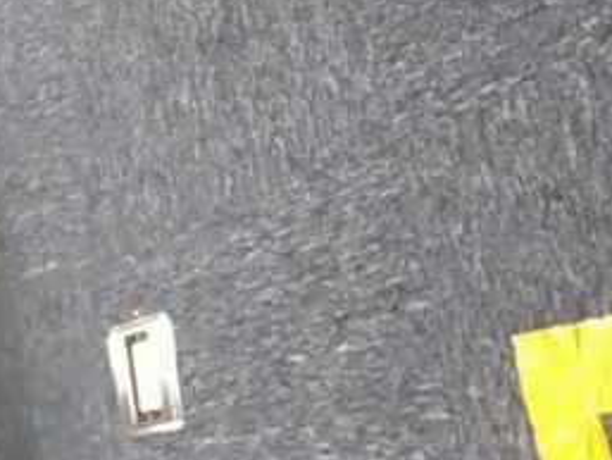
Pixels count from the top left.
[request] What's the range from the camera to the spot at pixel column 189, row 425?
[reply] 112.2 centimetres
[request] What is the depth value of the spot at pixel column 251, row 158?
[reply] 100.5 centimetres
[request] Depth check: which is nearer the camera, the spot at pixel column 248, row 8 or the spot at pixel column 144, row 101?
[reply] The spot at pixel column 248, row 8
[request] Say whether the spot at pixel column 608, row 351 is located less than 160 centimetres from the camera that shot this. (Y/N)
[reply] Y
